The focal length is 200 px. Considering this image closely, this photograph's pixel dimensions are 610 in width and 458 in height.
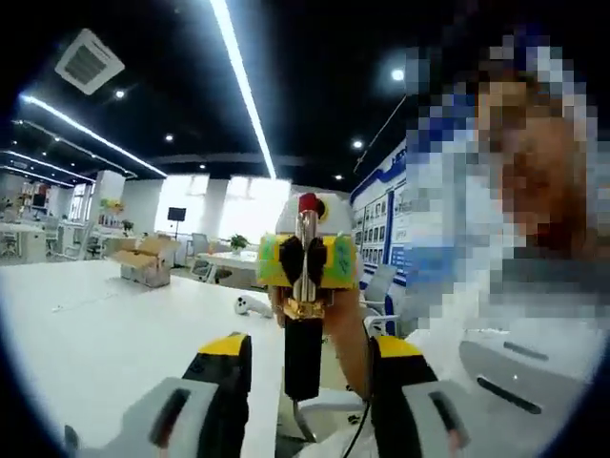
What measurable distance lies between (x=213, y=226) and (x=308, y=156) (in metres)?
2.988

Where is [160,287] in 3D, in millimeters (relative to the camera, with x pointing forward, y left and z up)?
(645, 613, -194)

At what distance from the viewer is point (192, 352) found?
0.315m

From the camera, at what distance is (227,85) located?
6.499 feet

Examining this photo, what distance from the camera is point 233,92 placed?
2.149 m

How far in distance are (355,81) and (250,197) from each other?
3.903m

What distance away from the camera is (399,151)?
2.620 metres

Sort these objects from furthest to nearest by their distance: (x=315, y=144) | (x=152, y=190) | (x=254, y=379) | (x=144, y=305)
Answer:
(x=152, y=190)
(x=315, y=144)
(x=144, y=305)
(x=254, y=379)

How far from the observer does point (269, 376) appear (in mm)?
303

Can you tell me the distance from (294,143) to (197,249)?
262.4cm

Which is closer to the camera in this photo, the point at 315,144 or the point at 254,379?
the point at 254,379

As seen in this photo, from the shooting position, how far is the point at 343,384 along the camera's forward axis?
0.304 m

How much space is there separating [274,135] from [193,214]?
323.5cm

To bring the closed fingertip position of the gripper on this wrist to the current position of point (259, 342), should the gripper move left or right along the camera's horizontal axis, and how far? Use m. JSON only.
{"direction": "left", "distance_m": 0.119}

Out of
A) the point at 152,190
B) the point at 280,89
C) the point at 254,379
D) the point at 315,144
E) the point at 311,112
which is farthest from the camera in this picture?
the point at 152,190

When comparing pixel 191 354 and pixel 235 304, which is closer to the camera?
pixel 191 354

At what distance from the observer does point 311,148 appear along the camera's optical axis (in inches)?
148.21

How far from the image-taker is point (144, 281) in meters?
0.609

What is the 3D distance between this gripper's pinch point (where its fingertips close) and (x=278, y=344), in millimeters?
381

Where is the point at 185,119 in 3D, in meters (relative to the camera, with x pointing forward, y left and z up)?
(2.622, 2.239, 2.176)

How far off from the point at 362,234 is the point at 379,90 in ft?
8.830

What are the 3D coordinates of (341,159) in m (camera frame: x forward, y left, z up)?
(4.072, -0.695, 1.744)

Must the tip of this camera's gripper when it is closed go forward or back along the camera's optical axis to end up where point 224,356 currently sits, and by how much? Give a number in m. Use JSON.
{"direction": "back", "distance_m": 0.049}

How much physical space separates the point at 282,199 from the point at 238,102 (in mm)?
2948

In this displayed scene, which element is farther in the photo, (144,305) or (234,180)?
(234,180)

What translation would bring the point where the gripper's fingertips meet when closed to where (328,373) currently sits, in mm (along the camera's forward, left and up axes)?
(219, -41, -219)

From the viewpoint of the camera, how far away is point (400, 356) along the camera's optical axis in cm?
7.2
